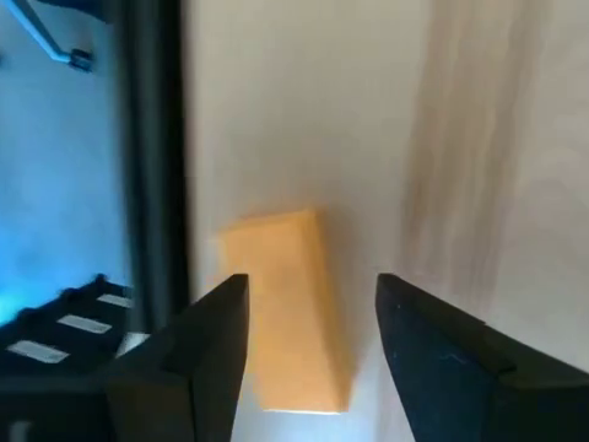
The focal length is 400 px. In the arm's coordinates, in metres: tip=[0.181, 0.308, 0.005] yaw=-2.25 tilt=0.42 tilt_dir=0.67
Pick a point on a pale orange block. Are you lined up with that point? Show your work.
Pale orange block: at (273, 246)
Going straight down, the gripper lands at: (326, 280)
Error right in the image ≈ -0.015 m
Error up in the image ≈ 0.010 m
Image right, in the arm's axes = (cos(yaw), sin(yaw)) = (cos(-2.25), sin(-2.25)) = (-0.628, -0.778)
Image up, in the arm's axes = (-sin(yaw), cos(yaw)) = (0.778, -0.628)
Move = error right × image right + error up × image up = -0.015 × (-0.628, -0.778) + 0.010 × (0.778, -0.628) = (0.017, 0.005) m
Goal = tip + move = (0.181, 0.308) + (0.017, 0.005) = (0.198, 0.313) m
Distance to move = √(0.017² + 0.005²) = 0.018 m
Lined up (within 0.02 m)? 0.018 < 0.02, so yes
